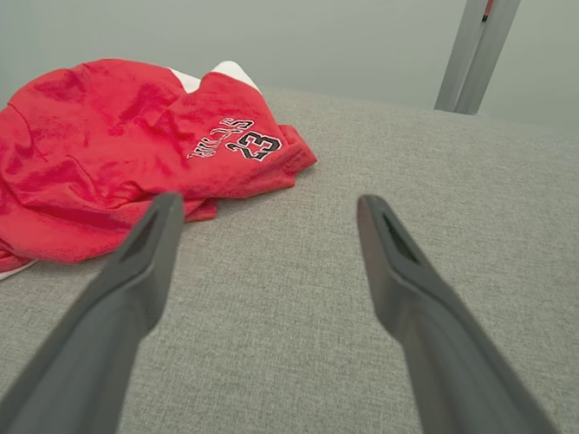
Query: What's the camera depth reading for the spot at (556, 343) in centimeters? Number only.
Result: 22.4
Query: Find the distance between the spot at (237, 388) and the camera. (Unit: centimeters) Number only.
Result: 19.2
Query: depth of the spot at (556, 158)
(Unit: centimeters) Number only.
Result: 37.2
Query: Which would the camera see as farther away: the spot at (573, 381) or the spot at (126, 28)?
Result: spot at (126, 28)
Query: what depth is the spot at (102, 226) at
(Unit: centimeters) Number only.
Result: 22.9
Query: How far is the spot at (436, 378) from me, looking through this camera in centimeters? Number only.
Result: 7.1
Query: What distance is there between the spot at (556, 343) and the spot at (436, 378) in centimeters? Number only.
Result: 19.2
